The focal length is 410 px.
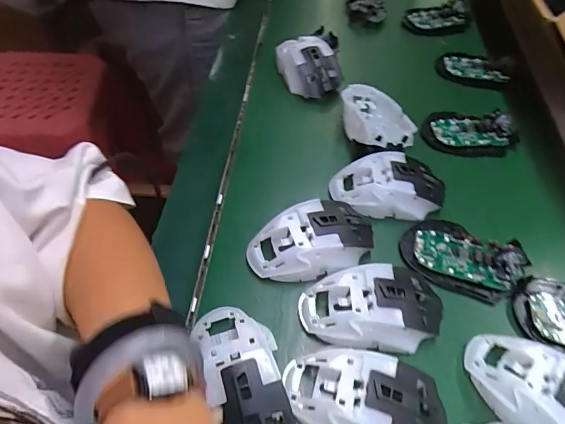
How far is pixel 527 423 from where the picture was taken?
28.7 cm

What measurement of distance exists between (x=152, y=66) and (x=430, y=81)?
42.8 cm

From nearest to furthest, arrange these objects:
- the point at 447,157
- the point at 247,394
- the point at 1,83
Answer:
the point at 247,394
the point at 447,157
the point at 1,83

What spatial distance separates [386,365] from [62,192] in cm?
24.2

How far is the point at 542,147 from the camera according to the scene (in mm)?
546

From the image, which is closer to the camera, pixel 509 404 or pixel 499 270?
pixel 509 404

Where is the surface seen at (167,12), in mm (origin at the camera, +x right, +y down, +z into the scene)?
(-153, -265, 554)

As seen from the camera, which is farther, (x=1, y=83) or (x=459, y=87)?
(x=1, y=83)

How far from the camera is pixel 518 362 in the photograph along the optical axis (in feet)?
1.007

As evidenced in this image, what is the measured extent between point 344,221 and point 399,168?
0.082 meters

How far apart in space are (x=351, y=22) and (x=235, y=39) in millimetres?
179

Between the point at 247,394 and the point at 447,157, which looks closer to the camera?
the point at 247,394

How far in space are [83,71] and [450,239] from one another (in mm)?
867

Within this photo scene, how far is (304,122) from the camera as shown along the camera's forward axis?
528 millimetres

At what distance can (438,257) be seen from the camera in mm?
376

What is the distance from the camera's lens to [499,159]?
18.72 inches

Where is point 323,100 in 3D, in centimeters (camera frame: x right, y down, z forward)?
(4.9, -13.4, 49.4)

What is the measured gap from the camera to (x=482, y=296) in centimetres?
36.4

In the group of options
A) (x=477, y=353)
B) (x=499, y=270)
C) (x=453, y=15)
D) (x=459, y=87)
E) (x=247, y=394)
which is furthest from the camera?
(x=453, y=15)

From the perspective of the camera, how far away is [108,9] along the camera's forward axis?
23.30 inches

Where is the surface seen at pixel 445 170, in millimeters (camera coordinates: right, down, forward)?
(192, -49, 482)

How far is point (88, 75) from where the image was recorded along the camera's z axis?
3.037 feet

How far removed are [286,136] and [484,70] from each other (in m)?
0.281
